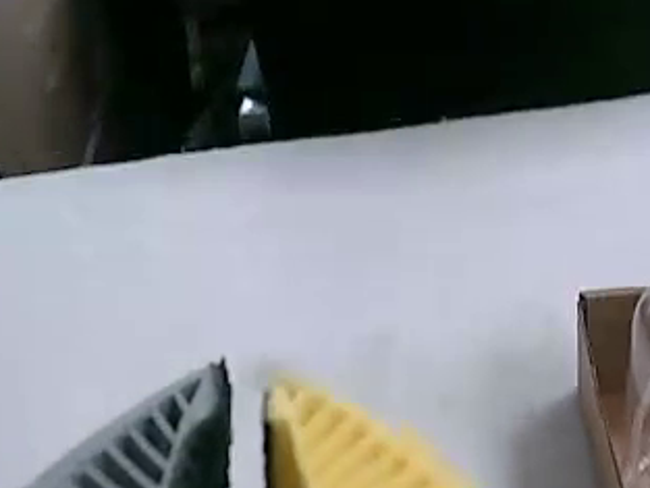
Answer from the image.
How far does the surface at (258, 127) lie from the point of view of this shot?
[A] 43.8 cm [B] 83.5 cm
[B] 83.5 cm
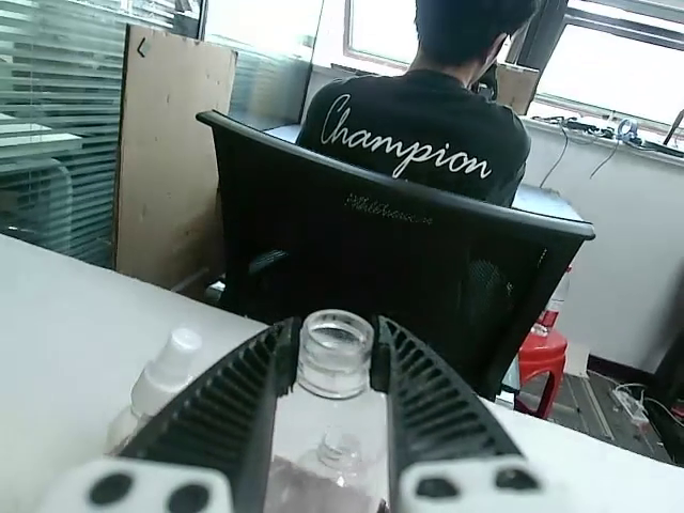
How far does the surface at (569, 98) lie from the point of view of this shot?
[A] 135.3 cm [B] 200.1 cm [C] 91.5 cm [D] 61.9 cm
[B] 200.1 cm
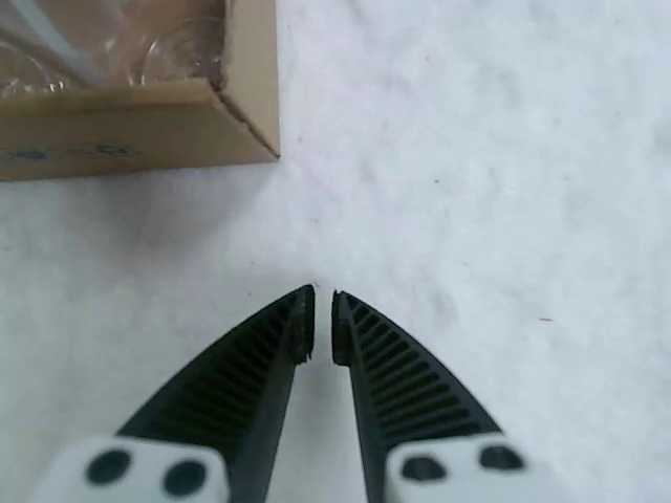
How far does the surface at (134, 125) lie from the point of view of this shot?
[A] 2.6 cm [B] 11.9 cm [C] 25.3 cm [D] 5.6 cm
[B] 11.9 cm
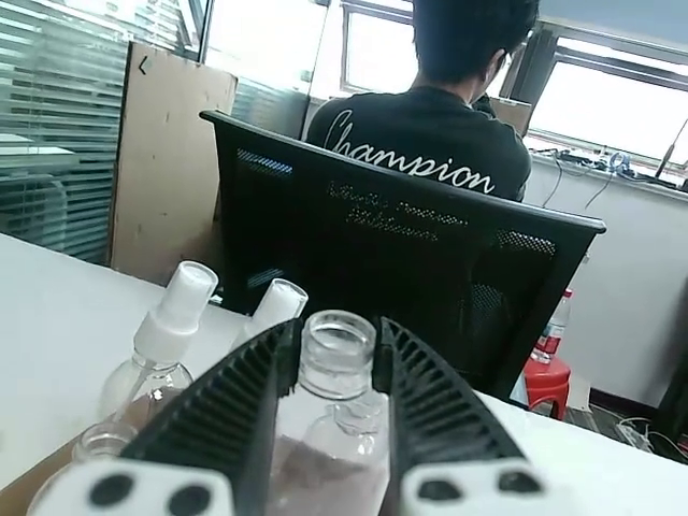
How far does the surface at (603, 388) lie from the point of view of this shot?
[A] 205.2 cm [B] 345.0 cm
[A] 205.2 cm
